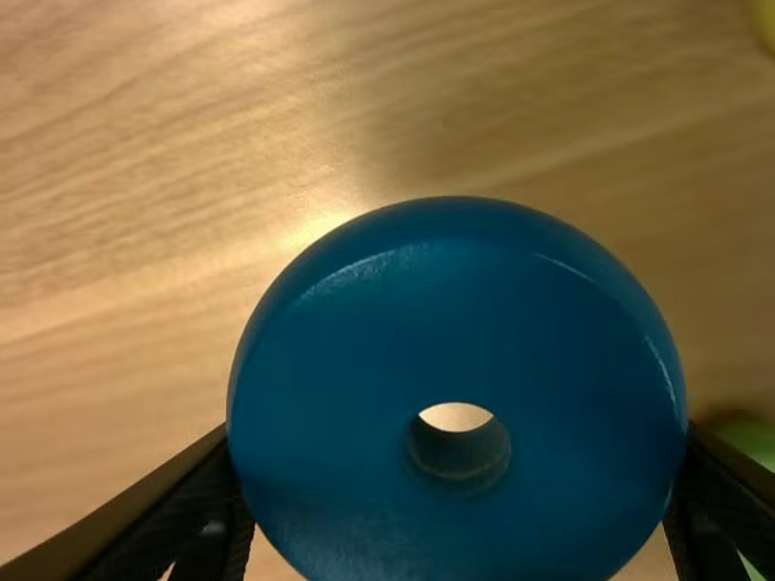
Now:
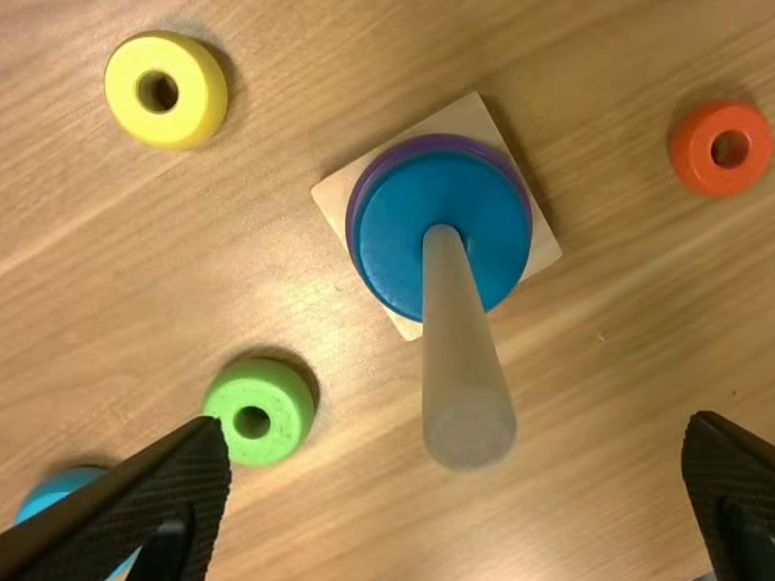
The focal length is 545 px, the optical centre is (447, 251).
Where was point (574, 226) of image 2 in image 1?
out of view
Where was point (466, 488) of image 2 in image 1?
out of view
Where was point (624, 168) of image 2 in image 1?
out of view
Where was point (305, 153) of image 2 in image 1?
out of view
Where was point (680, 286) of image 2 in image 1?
out of view
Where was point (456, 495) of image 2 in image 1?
out of view
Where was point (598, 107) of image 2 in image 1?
out of view
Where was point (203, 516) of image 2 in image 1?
on the gripper
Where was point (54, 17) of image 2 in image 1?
out of view
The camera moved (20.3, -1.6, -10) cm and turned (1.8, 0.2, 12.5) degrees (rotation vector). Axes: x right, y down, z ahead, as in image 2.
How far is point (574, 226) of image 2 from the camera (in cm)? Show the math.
Same point in image 1: out of view, so can't triangulate
Depth: about 26.3 cm
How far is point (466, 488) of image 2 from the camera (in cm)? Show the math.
Same point in image 1: out of view, so can't triangulate
Depth: about 29.5 cm
